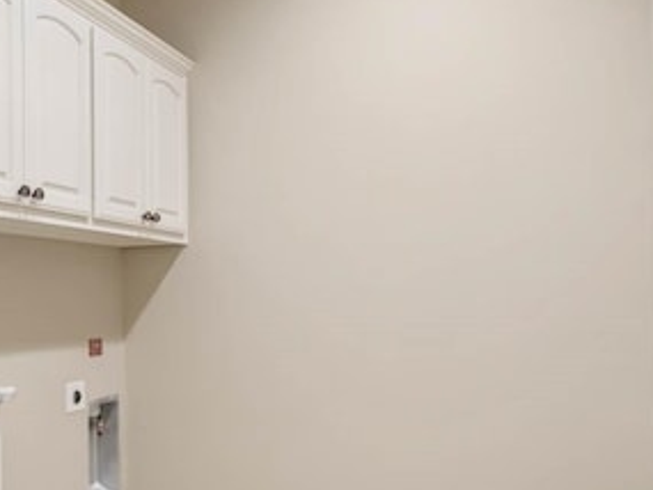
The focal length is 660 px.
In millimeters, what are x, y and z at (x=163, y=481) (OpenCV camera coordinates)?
(-742, 1083, 2844)

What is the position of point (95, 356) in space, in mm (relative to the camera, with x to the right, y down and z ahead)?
(-1013, 487, 2708)

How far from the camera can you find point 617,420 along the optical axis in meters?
2.48

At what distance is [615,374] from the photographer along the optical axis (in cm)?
249

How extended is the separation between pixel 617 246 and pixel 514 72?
71 centimetres

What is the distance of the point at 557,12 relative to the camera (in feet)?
8.61

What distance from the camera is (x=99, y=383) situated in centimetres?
273

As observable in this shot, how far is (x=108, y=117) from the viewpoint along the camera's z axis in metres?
2.31

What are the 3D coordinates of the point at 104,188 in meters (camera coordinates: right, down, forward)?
(-0.80, -0.20, 2.25)

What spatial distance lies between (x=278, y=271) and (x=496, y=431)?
3.35ft

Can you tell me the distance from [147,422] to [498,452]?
1.46 m

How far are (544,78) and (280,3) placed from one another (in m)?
1.08

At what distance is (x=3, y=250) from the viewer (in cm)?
219

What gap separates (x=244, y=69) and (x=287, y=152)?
42 cm

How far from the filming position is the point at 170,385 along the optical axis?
287 cm

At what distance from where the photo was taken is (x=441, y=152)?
2.68 metres

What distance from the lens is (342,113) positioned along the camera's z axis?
2.78m

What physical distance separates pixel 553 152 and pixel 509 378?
2.70 feet
